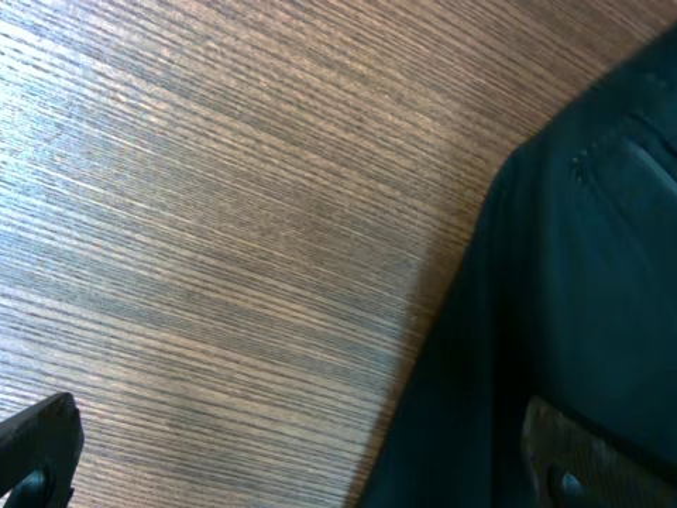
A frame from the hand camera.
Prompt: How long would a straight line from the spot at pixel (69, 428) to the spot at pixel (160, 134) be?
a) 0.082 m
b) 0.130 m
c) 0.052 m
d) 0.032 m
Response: a

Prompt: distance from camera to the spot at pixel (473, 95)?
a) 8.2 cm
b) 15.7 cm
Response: b

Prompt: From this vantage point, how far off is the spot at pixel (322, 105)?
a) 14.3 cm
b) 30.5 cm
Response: a

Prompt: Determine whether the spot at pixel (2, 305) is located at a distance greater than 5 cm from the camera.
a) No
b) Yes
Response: b

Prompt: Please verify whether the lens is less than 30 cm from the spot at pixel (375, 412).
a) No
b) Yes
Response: b

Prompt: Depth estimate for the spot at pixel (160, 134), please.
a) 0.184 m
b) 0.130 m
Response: b

